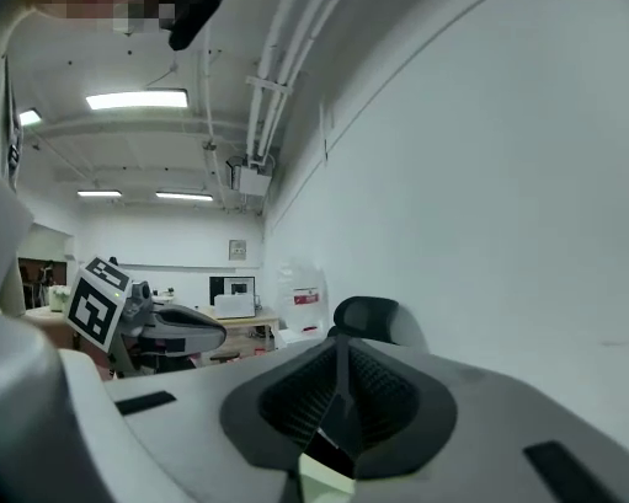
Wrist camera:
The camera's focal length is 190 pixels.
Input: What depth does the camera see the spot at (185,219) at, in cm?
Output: 501.7 cm.
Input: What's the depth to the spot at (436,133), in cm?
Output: 49.0 cm.
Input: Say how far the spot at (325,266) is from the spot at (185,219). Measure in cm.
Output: 548.6 cm.
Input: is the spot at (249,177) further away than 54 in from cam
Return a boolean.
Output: True
